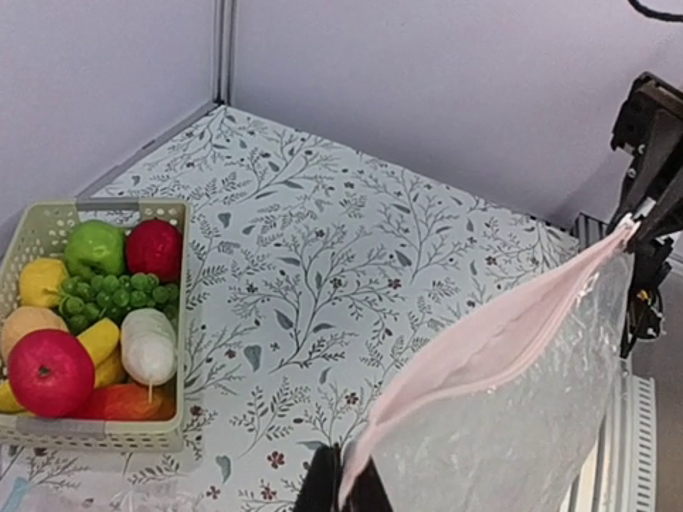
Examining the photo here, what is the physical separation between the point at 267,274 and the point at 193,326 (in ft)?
0.393

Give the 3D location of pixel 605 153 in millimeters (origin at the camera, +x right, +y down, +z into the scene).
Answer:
(439, -162, 707)

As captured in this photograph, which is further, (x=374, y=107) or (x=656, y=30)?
(x=374, y=107)

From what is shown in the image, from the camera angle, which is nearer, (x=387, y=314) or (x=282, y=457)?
(x=282, y=457)

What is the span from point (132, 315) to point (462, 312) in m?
0.393

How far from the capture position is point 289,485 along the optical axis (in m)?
0.415

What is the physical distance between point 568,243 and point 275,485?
1.940 feet

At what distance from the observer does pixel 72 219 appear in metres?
0.527

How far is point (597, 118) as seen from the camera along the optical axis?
0.680 m

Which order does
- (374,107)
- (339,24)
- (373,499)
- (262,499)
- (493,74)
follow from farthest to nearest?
1. (374,107)
2. (339,24)
3. (493,74)
4. (262,499)
5. (373,499)

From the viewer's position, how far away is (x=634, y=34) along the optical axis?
0.573 m

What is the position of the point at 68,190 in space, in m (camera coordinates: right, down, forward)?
(-0.405, -0.091, 0.634)

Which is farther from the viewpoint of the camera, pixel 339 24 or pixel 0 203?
pixel 339 24

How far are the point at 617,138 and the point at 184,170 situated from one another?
0.618 metres

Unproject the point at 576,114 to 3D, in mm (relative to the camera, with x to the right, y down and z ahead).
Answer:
(378, -222, 691)

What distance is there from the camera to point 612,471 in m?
0.455

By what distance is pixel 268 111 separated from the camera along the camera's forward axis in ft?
3.060

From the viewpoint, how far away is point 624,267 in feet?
1.894

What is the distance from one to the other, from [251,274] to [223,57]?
1.652 feet

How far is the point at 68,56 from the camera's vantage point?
1.734ft

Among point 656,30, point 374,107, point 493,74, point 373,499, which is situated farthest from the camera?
point 374,107

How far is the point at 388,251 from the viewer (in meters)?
0.663

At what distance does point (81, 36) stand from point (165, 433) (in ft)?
1.681
